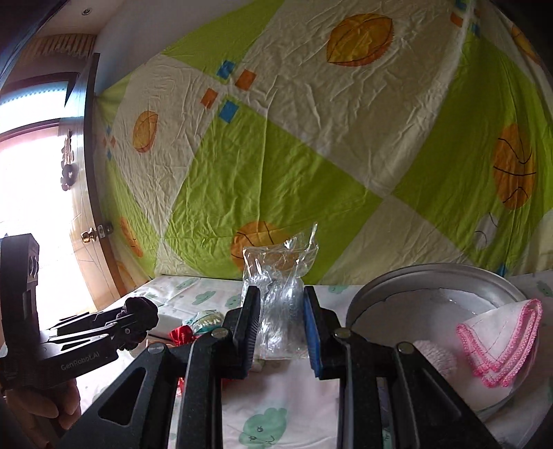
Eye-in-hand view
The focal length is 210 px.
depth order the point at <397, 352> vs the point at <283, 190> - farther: point at <283, 190>
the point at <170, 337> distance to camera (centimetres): 29.5
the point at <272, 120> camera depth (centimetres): 33.0
